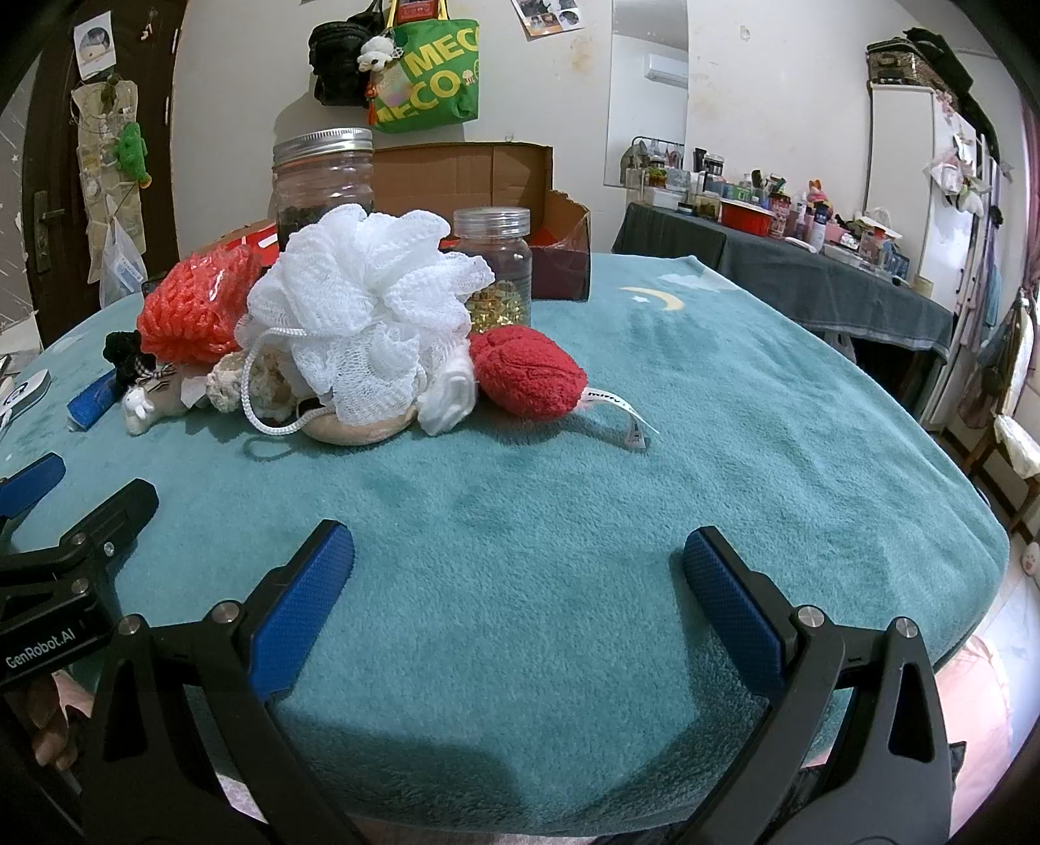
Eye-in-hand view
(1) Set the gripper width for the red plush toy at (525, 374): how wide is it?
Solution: Just about 33 mm.
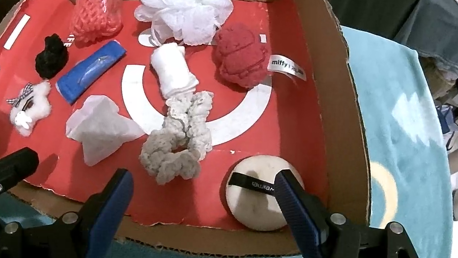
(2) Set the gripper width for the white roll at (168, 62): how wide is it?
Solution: Just about 26 mm.
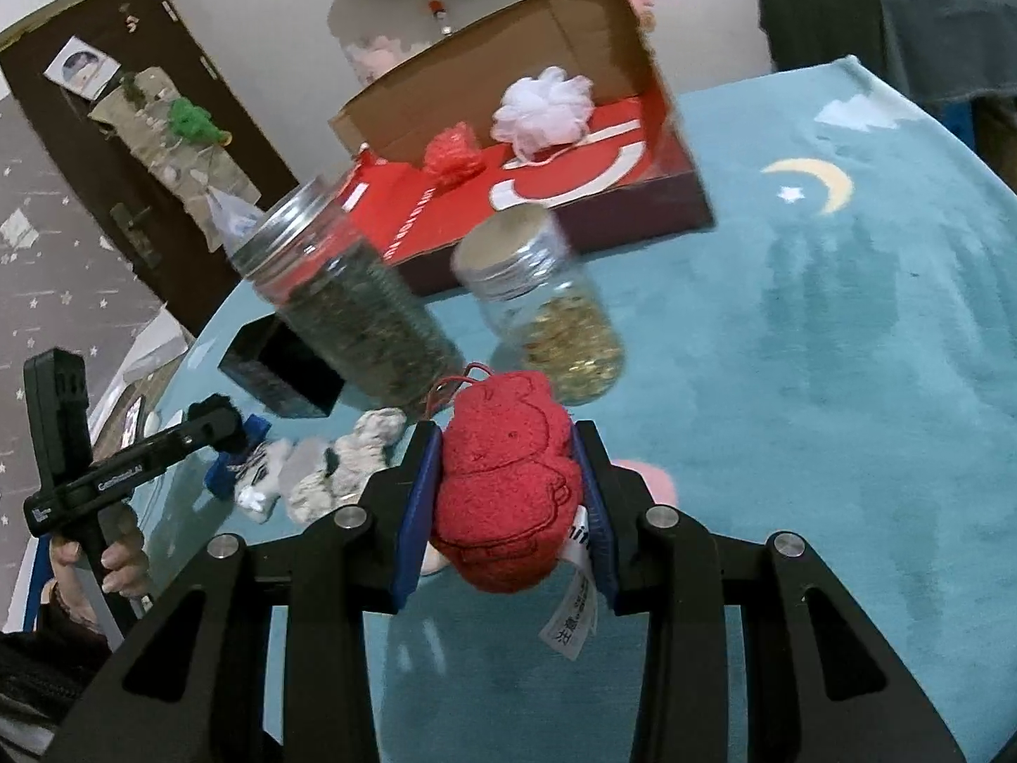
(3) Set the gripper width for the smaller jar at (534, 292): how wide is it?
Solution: Just about 41 mm.
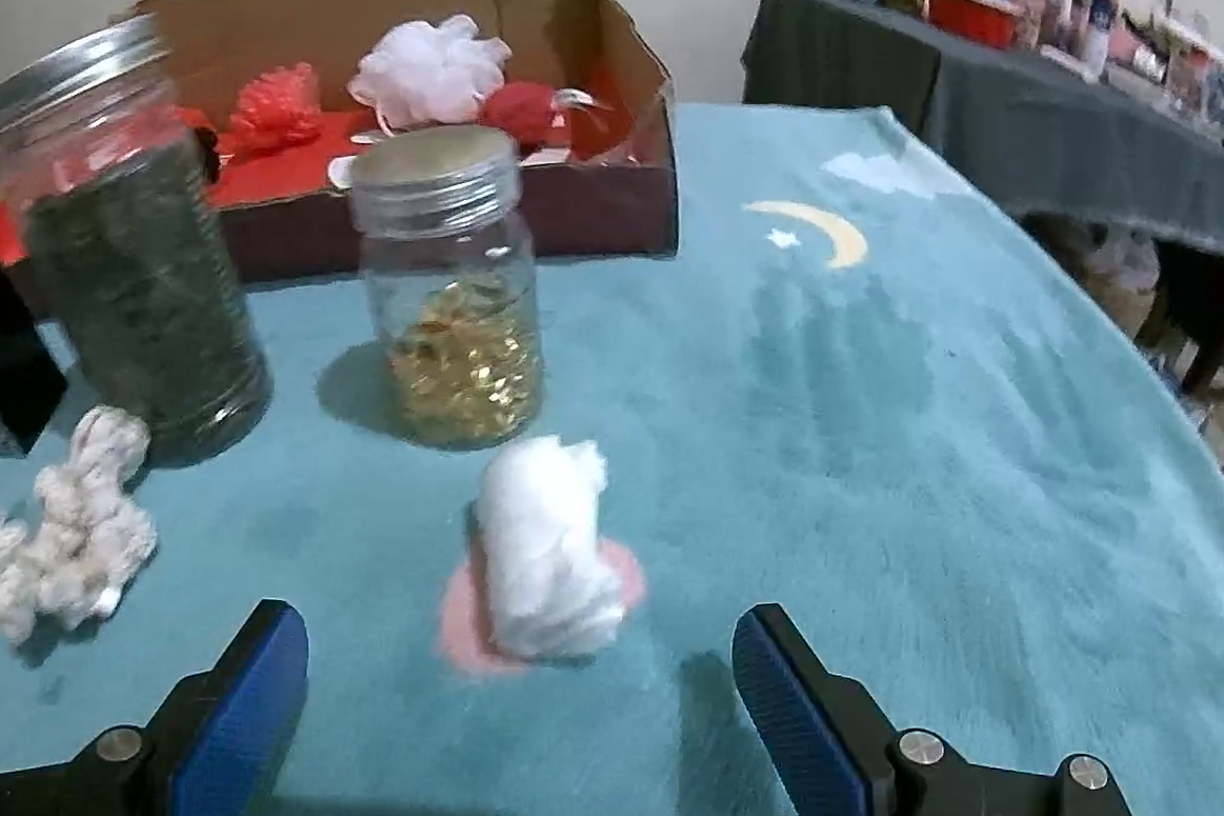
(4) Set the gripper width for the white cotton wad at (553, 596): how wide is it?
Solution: Just about 24 mm.
